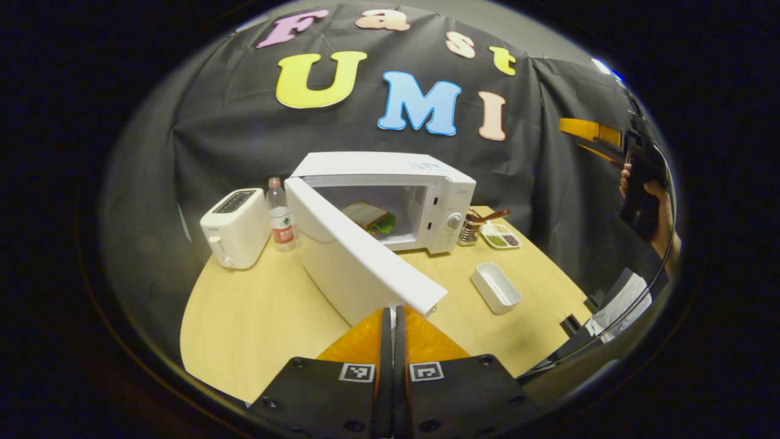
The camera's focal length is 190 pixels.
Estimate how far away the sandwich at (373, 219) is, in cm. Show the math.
Physical span ≈ 17.0 cm
Opposite edges: (345, 208), (393, 228)
Span in the image = √((393 - 345)² + (228 - 208)²) = 52 px
Depth = focal length · physical span / span in the image = 190 · 17.0 / 52 = 62.1 cm
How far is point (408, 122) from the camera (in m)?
0.734
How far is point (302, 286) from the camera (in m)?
0.430
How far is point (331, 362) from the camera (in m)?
0.063
